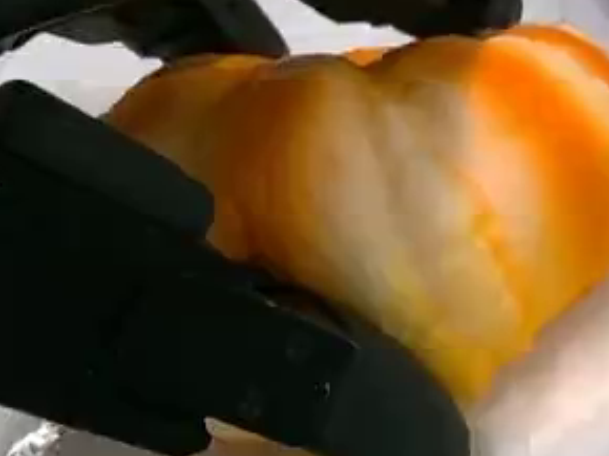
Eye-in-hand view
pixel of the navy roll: no navy roll in this image
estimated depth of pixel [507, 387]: 13.0cm
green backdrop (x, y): no green backdrop visible
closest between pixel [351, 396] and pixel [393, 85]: pixel [351, 396]
